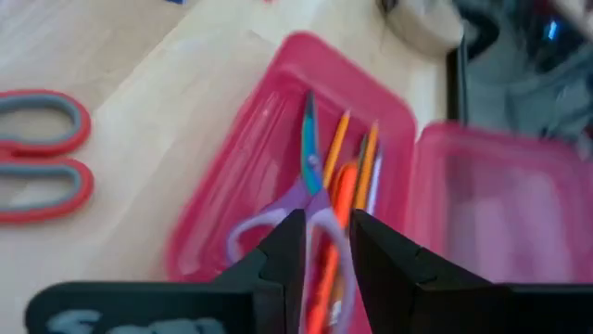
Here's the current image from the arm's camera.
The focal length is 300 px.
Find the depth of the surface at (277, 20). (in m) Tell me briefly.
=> The surface at (277, 20) lies at roughly 0.295 m from the camera.
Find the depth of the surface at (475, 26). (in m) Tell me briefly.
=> The surface at (475, 26) lies at roughly 0.499 m from the camera.
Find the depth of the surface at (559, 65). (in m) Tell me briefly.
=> The surface at (559, 65) lies at roughly 3.113 m from the camera.
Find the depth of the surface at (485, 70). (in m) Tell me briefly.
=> The surface at (485, 70) lies at roughly 2.789 m from the camera.
